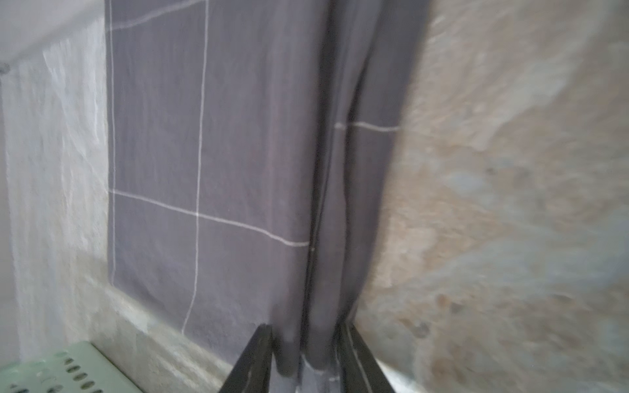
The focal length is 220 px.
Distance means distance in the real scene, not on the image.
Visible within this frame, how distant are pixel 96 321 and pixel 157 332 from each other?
0.122m

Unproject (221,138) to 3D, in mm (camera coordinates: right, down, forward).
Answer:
(-43, -30, 109)

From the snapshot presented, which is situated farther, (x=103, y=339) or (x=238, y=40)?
(x=103, y=339)

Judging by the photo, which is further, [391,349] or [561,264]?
[391,349]

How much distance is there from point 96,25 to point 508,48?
0.282m

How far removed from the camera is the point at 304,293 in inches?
4.10

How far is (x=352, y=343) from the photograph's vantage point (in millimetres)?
79

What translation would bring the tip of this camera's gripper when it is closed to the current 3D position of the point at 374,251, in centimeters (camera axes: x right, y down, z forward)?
(2.9, -3.0, 0.3)

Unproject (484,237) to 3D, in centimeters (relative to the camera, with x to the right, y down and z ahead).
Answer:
(6.4, 1.2, 7.9)

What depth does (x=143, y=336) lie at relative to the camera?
190 mm

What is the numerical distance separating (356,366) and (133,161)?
0.567 feet

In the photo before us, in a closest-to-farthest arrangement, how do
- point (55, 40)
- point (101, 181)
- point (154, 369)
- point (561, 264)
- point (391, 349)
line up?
point (561, 264), point (391, 349), point (154, 369), point (101, 181), point (55, 40)

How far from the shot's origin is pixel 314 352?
100 millimetres

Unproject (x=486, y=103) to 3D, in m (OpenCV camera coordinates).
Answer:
(0.062, -0.033, 0.077)

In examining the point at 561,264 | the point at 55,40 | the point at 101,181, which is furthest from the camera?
the point at 55,40

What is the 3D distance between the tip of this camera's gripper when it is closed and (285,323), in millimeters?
14

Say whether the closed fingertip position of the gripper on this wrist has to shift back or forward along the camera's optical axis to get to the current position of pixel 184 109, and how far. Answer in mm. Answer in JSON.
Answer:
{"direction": "forward", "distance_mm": 25}

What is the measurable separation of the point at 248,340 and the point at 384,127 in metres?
0.126

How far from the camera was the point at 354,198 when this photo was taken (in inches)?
3.72

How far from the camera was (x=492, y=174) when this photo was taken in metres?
0.077

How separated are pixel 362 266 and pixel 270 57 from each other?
0.300 ft

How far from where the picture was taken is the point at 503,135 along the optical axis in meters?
0.075

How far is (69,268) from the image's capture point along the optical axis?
0.871 feet

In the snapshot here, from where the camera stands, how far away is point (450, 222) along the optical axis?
8.4 cm

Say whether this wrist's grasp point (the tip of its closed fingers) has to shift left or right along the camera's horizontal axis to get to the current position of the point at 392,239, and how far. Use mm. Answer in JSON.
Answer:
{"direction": "right", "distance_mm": 35}

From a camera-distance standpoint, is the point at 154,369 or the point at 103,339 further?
the point at 103,339

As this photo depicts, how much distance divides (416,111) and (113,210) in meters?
0.232
